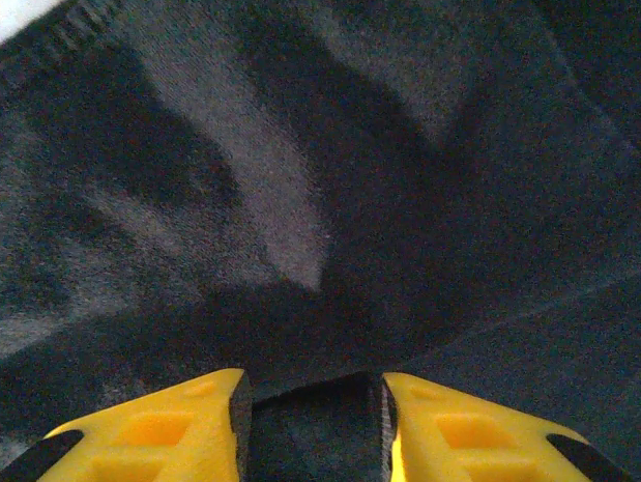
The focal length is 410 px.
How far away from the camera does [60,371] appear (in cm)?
9.9

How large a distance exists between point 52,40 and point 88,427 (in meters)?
0.076

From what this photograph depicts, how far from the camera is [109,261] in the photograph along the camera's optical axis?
93 mm

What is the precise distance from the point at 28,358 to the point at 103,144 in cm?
5.6

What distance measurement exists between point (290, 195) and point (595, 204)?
0.242 ft

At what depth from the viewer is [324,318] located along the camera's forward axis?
0.332 feet

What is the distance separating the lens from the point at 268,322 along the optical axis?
10.1 cm

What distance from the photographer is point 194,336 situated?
0.328 feet

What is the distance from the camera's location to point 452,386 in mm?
111

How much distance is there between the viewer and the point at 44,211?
0.089 m

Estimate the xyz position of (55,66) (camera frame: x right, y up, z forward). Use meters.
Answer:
(-0.056, 0.037, 0.084)

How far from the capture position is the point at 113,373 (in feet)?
0.327

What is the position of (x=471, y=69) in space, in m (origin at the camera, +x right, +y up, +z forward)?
(0.033, 0.038, 0.090)

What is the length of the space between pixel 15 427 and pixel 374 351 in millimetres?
94

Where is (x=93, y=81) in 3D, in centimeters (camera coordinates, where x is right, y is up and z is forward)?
(-4.8, 3.4, 8.5)

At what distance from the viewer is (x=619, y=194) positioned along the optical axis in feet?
0.326

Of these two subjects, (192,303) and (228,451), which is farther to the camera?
(192,303)

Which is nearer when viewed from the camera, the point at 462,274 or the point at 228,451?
the point at 228,451

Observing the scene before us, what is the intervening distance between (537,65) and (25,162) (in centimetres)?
11.5

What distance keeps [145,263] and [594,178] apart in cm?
10.9
